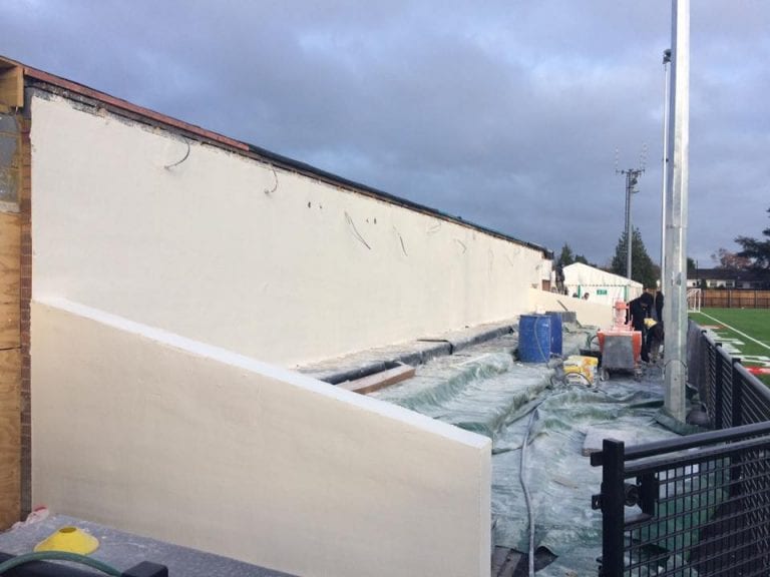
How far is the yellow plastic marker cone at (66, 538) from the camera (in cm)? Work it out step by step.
Endpoints: (36, 544), (97, 549)
Physical size: about 36.6 cm
Size in the image = sqrt((97 - 36)^2 + (549 - 544)^2) = 61 px
Focal length: about 630 px
Distance from the camera = focal length * physical size / size in the image = 630 * 36.6 / 61 = 378.0 cm
